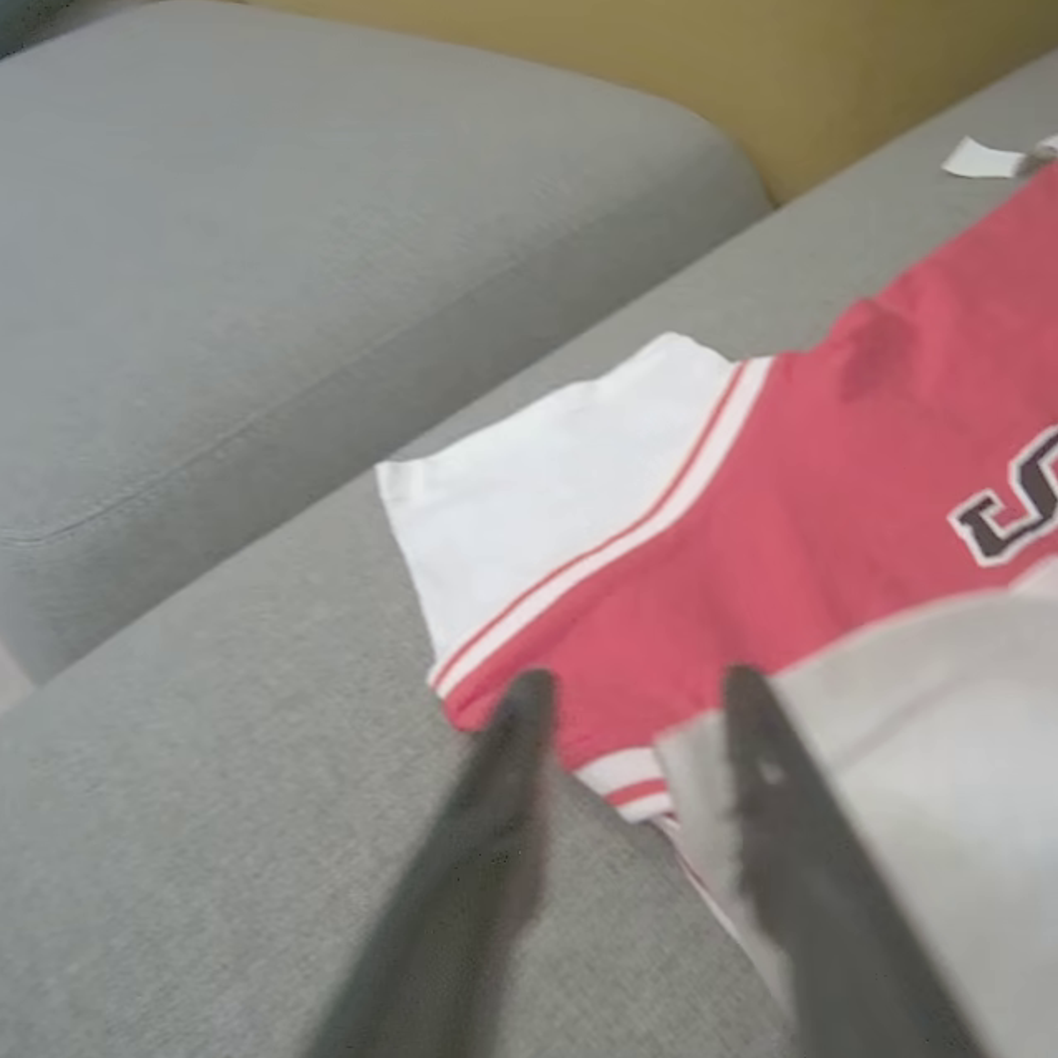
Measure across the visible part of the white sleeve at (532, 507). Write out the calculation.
Real size ≈ 10.9 cm
Edges: (407, 565), (701, 431)
Apparent size = √((701 − 407)² + (565 − 431)²) = 323 px
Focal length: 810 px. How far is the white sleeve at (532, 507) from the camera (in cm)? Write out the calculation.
Depth = focal length × real size / apparent size = 810 × 10.9 / 323 = 27.3 cm
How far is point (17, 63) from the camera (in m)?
0.944
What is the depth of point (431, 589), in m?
0.257
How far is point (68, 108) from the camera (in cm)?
74.3
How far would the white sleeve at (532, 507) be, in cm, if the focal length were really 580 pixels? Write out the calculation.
Depth = focal length × real size / apparent size = 580 × 10.9 / 323 = 19.6 cm
